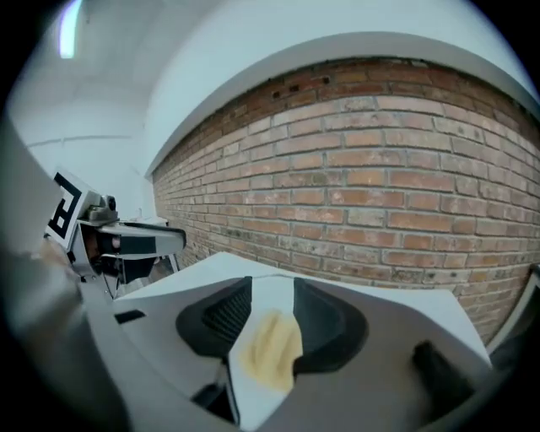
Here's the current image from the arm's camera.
Q: Of the spot at pixel [314, 207] and the spot at pixel [261, 307], is the latter farther from the camera?
A: Nope
Q: I want the depth gap: how far behind the spot at pixel [294, 121] is the spot at pixel [224, 208], in cm? Number only.
A: 27.1
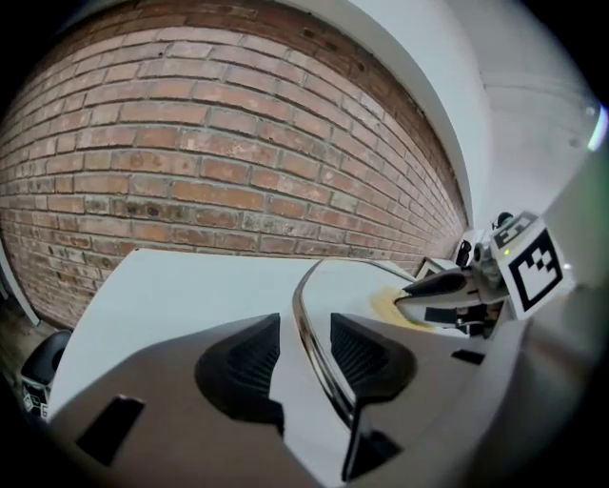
Q: Of the spot at pixel [292, 331] and the spot at pixel [320, 149], is the latter farther from the camera?
A: Yep
Q: I want the depth gap: how far behind the spot at pixel [413, 338] is the spot at pixel [215, 206], in cm? Number only.
A: 27.6
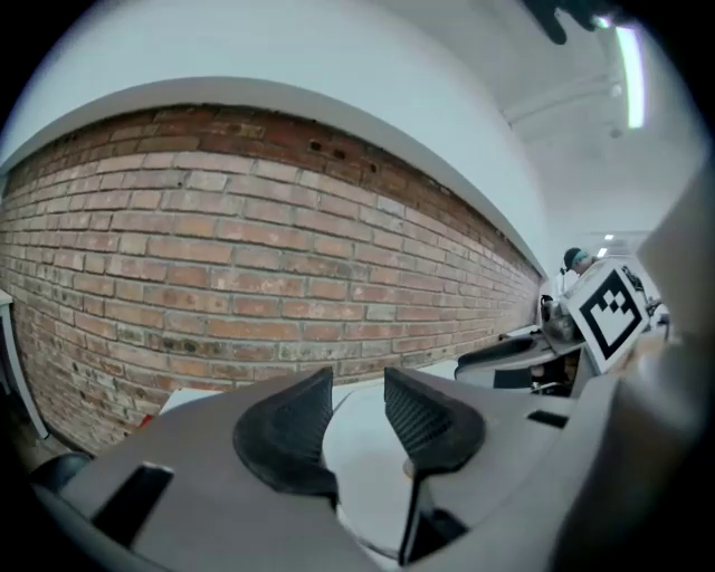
Q: I want the depth gap: how far behind the spot at pixel [378, 436] is the spot at pixel [222, 366], in cm? Number only.
A: 11.2
